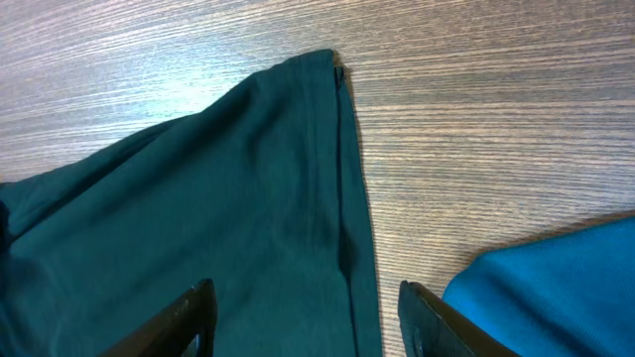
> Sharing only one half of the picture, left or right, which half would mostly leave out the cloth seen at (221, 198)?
right
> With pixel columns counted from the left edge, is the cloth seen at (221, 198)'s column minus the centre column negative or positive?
negative
